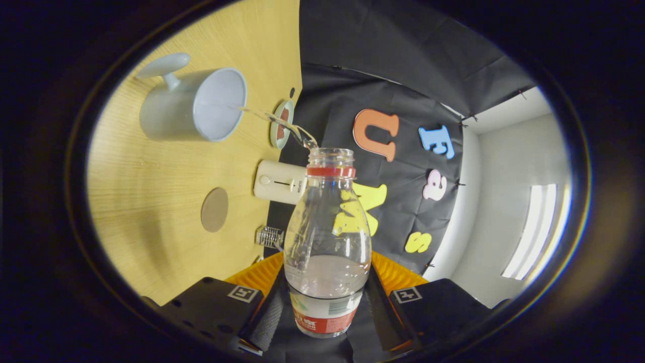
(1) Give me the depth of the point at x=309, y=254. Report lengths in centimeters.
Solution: 9.3 centimeters
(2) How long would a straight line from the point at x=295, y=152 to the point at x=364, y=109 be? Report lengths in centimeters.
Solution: 48.4 centimeters
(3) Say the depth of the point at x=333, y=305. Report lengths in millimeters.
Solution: 86 millimeters
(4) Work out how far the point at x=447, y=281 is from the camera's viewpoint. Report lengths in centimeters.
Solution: 6.3 centimeters
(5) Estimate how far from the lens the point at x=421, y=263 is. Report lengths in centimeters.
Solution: 110.1 centimeters
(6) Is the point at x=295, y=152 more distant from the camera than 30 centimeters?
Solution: Yep
